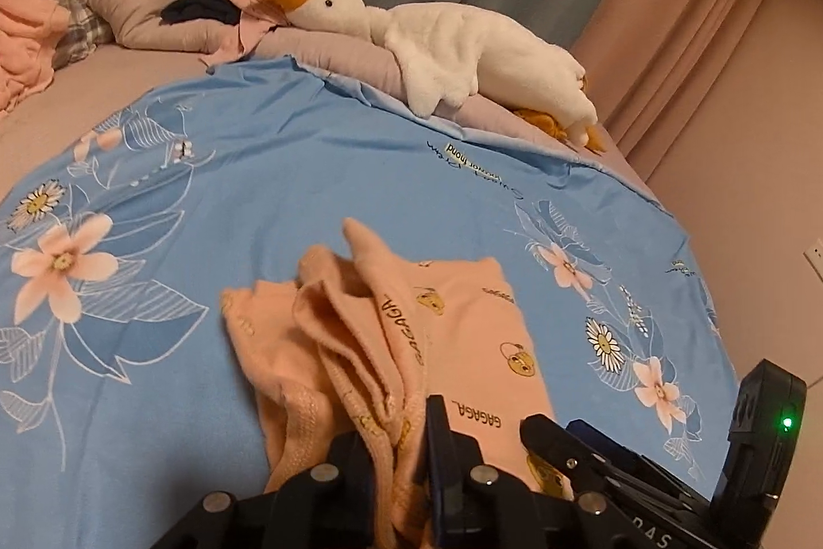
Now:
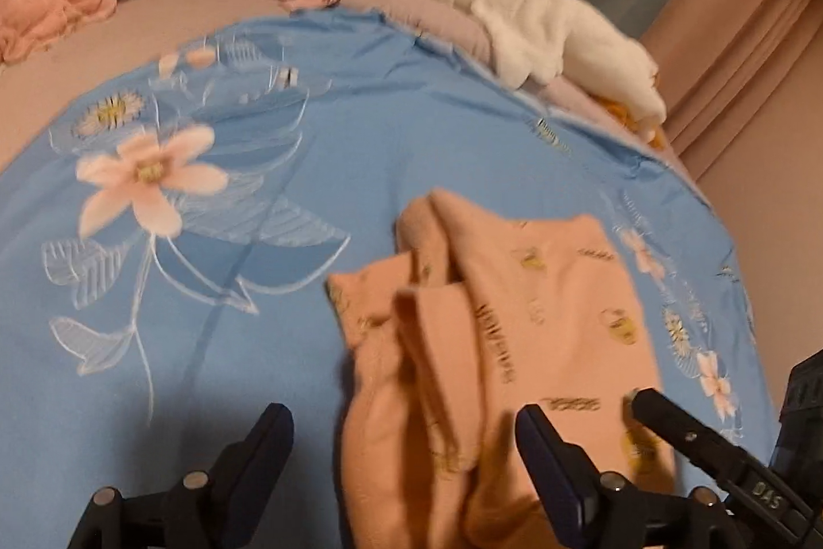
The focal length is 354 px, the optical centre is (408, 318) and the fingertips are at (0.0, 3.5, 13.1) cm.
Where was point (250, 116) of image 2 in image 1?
[140, 198]
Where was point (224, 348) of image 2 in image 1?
[107, 411]
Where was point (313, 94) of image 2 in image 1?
[197, 165]
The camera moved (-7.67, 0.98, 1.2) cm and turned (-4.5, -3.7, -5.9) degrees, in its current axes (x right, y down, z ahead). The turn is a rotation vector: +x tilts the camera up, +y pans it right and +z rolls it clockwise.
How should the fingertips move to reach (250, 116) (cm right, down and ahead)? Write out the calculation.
Same point in image 1: (140, 198)
Lens distortion: too large to triangulate
Estimated depth ≈ 20.8 cm
Right of the camera ≈ -11.5 cm
Down from the camera ≈ -14.6 cm
Offset = (right, down, depth) − fingertips = (-11.5, -14.6, 20.8) − (0.0, 3.5, 13.1) = (-11.5, -18.1, 7.7) cm
Is that point where the fingertips would close? no
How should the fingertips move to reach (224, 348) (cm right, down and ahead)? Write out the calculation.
Same point in image 1: (107, 411)
Lens distortion: too large to triangulate
Estimated depth ≈ 13.1 cm
Right of the camera ≈ -7.5 cm
Down from the camera ≈ 1.3 cm
Offset = (right, down, depth) − fingertips = (-7.5, 1.3, 13.1) − (0.0, 3.5, 13.1) = (-7.5, -2.2, 0.0) cm
Is that point where the fingertips would close? no
